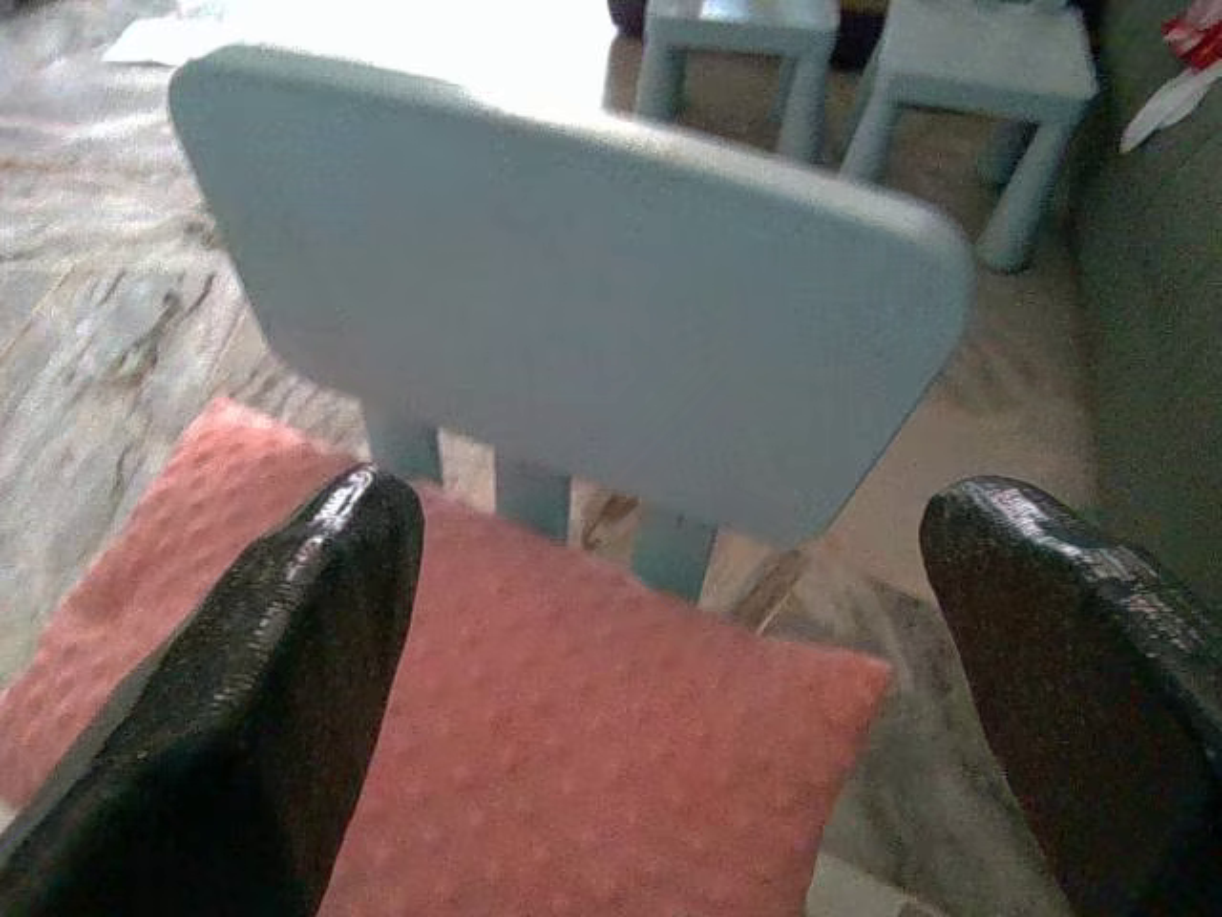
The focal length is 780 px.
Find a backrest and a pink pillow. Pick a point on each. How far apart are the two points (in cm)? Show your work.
Backrest: pixel (701, 325), depth ≈ 33.3 cm
Pink pillow: pixel (596, 749), depth ≈ 33.1 cm
Difference in the image plane ≈ 18.7 cm
Depth difference = 33.3 - 33.1 = 0.2 cm
Straight-line distance = sqrt(difference in the image plane^2 + depth difference^2) = sqrt(18.7^2 + 0.2^2) = 18.7 cm
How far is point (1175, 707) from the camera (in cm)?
6.2
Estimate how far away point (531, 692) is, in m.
0.34
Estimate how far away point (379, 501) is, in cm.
8.8
